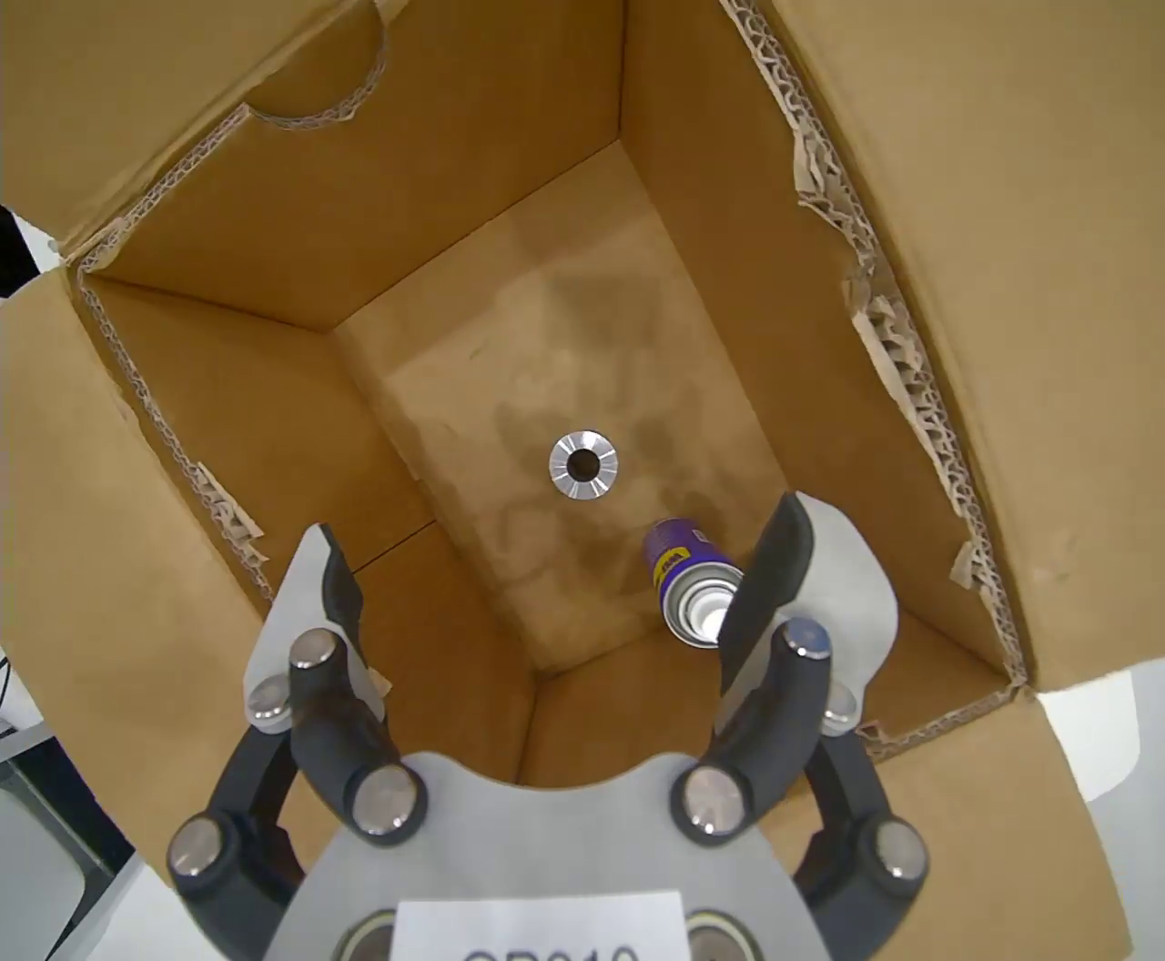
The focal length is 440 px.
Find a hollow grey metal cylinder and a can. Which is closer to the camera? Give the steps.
Hollow grey metal cylinder: at (584, 461), depth ≈ 26.6 cm
Can: at (693, 579), depth ≈ 20.1 cm
Compare the depths: 20.1 < 26.6
Answer: can
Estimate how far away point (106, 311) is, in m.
0.153
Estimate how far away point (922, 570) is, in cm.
17.0
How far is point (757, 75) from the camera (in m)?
0.120
